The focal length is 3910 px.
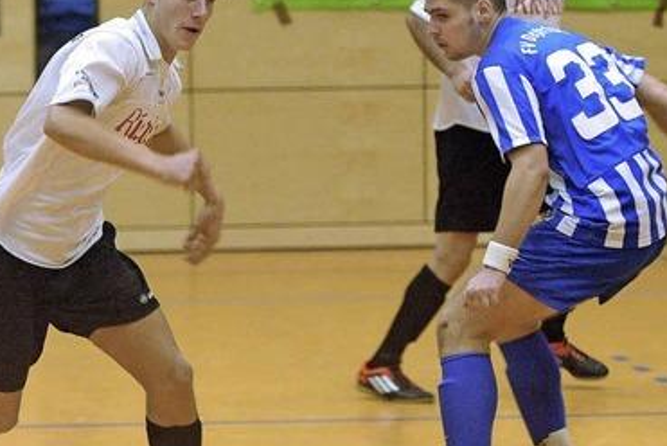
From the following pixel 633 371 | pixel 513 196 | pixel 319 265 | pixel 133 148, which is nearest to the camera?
pixel 133 148

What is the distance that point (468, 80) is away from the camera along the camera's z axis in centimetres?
1134

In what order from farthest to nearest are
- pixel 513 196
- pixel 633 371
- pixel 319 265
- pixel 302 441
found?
pixel 319 265 > pixel 633 371 > pixel 302 441 > pixel 513 196

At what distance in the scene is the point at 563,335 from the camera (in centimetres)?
1436

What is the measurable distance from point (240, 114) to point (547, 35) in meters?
12.8

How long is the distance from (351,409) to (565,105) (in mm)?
4166

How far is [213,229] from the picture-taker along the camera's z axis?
842 centimetres

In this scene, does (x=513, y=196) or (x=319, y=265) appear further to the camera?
(x=319, y=265)

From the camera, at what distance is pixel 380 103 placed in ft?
73.3

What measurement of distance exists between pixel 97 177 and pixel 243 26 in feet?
43.4

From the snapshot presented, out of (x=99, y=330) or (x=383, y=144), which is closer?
(x=99, y=330)

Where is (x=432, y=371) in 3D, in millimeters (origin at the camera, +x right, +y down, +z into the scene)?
(378, 566, 14936)

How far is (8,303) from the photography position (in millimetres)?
8704

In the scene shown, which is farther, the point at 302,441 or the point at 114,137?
the point at 302,441

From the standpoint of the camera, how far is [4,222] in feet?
28.7

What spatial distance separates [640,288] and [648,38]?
331cm

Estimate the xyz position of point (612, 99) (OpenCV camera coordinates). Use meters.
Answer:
(0.67, -0.30, 9.46)

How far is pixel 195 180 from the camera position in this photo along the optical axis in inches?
290

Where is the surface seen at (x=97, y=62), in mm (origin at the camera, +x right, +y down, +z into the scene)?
(-496, -339, 8234)

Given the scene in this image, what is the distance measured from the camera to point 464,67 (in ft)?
39.8

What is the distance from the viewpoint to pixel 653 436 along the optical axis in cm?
1228

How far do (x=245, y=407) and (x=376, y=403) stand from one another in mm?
463

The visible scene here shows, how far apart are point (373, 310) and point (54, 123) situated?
10.2 meters
